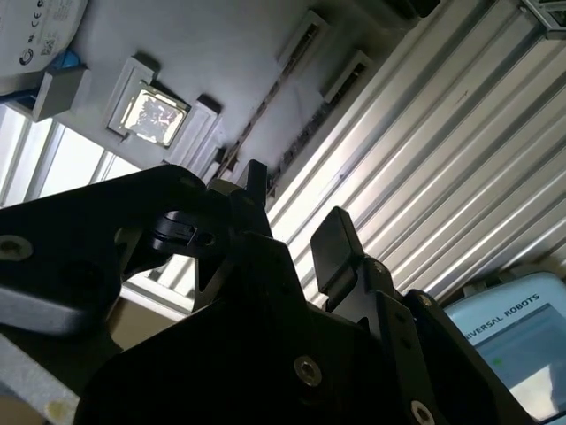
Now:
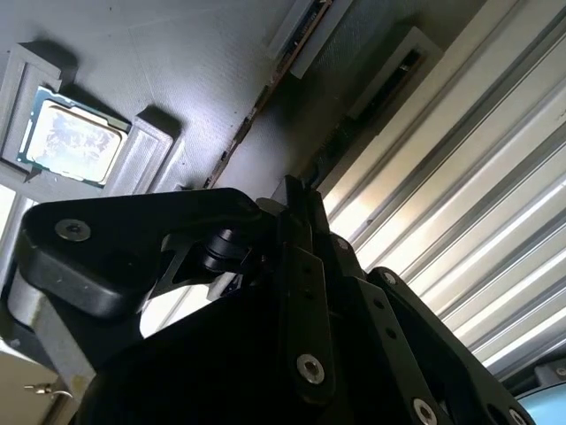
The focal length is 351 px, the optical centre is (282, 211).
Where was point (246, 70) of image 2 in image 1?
[263, 73]
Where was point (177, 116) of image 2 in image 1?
[219, 101]
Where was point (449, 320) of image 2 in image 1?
[398, 249]
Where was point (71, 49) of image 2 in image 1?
[156, 59]
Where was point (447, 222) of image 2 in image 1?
[391, 175]
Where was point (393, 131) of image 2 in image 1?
[353, 113]
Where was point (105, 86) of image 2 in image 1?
[176, 82]
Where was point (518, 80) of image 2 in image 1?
[428, 82]
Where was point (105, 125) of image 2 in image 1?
[174, 106]
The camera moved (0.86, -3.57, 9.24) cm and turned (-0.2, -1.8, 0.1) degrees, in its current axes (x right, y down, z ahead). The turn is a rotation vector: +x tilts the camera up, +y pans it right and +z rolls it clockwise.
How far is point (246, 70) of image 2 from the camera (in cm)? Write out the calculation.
In image 1: (263, 73)
Lens distortion: small
Without the rotation = (263, 73) rotated by (0.2, 1.8, -0.1) degrees = (274, 72)
Shift in x = 274 − 246 = 28 px
Pixels from centre = 274 − 282 = -8 px
Depth = (focal length × move right − pixels from centre × move ahead) / shift = (351 × 0.86 − (-8) × 9.24) / 28 = (301.86 − (-73.92)) / 28 = 375.78 / 28 = 13.4 cm
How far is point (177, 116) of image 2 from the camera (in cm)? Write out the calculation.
In image 1: (219, 101)
Lens distortion: small
Without the rotation = (219, 101) rotated by (0.2, 1.8, -0.1) degrees = (230, 100)
Shift in x = 230 − 177 = 53 px
Pixels from centre = 230 − 282 = -52 px
Depth = (focal length × move right − pixels from centre × move ahead) / shift = (351 × 0.86 − (-52) × 9.24) / 53 = (301.86 − (-480.48)) / 53 = 782.34 / 53 = 14.8 cm
